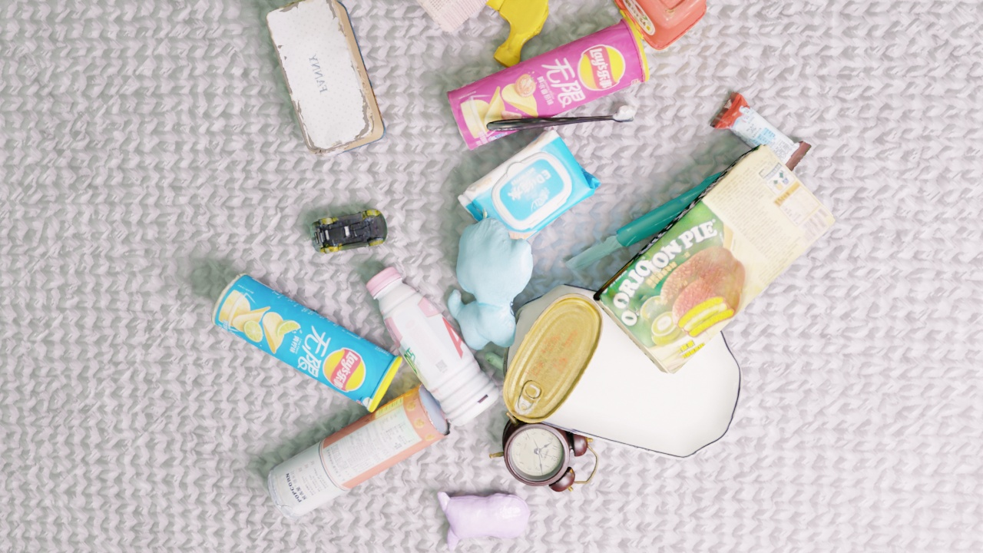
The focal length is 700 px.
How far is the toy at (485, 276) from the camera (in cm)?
77.7
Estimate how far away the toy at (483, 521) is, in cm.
84.3
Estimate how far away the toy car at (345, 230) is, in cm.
82.6
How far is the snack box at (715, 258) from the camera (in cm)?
75.2
